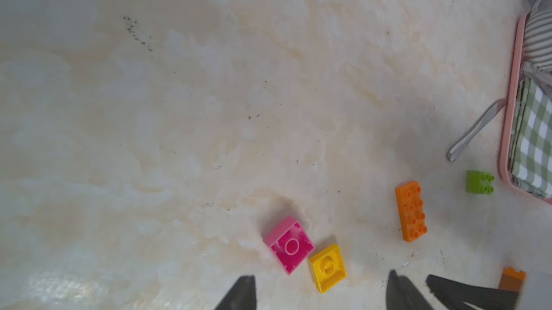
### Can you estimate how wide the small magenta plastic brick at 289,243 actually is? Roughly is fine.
About 31 mm across.

